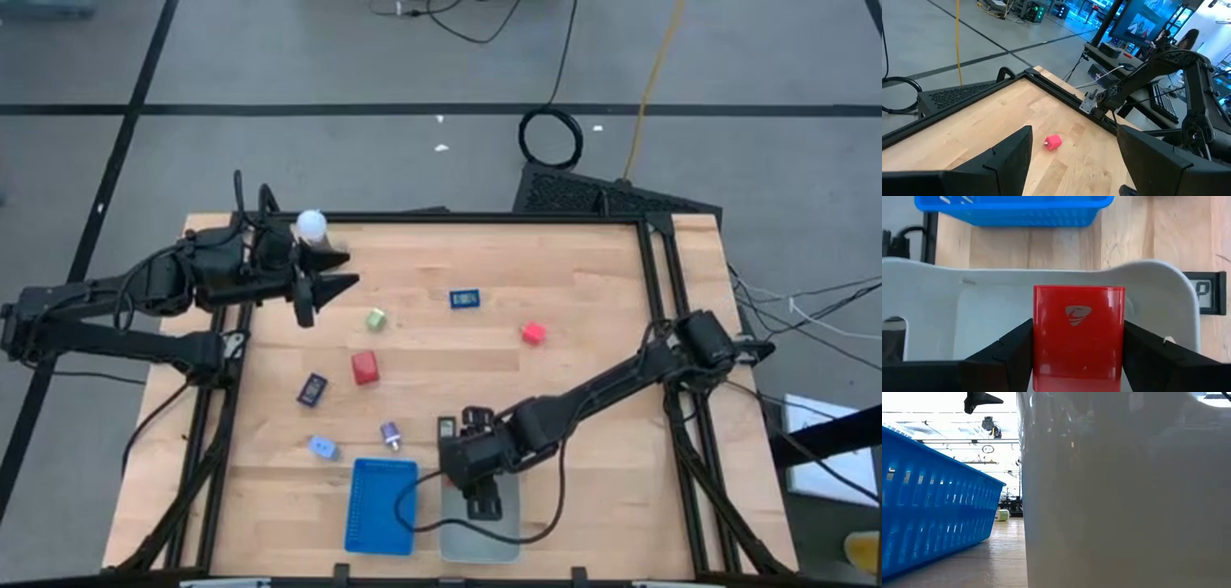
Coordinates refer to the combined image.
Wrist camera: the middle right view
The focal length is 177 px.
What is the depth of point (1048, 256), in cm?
17.4
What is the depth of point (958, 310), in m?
0.178
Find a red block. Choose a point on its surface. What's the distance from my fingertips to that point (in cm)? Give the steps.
Where the fingertips would meet: pixel (1074, 324), depth ~ 10.9 cm
Red block: pixel (1078, 338), depth ~ 8.5 cm
Ahead = object depth - fingertip depth = 8.5 - 10.9 = -2.4 cm
Right of the fingertips ~ 0.0 cm
Down from the fingertips ~ 0.3 cm
Total distance = sqrt(ahead**2 + right**2 + down**2) = sqrt((-2.4)**2 + 0.0**2 + 0.3**2) = 2.4 cm
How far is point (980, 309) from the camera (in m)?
0.178
